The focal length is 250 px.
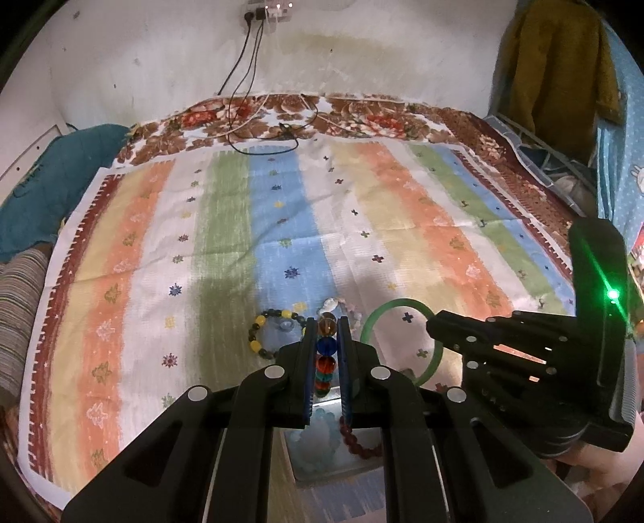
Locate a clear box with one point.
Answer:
(333, 462)

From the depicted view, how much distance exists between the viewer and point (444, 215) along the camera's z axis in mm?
508

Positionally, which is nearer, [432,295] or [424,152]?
[432,295]

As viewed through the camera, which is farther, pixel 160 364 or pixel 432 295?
pixel 432 295

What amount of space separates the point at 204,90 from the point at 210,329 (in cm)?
88.6

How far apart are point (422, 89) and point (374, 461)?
125.7 centimetres

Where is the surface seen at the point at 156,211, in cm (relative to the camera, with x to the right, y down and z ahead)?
(-36.1, -11.4, 42.9)

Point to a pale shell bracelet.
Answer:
(350, 309)

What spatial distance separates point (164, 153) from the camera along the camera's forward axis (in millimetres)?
583

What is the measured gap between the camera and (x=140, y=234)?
0.385 metres

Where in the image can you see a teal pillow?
[48, 193]

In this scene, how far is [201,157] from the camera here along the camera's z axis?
0.571 metres

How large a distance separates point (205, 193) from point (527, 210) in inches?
37.32

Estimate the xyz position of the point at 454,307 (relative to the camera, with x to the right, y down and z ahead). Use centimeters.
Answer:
(20.4, 6.6, 35.2)

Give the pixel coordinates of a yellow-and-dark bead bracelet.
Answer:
(257, 334)

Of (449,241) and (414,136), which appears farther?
(414,136)

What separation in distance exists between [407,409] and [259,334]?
0.272m

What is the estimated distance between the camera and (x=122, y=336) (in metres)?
0.258

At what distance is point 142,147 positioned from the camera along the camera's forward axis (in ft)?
1.919

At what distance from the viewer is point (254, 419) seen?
0.175ft

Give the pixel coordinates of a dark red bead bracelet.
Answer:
(353, 444)

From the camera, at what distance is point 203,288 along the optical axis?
334 mm
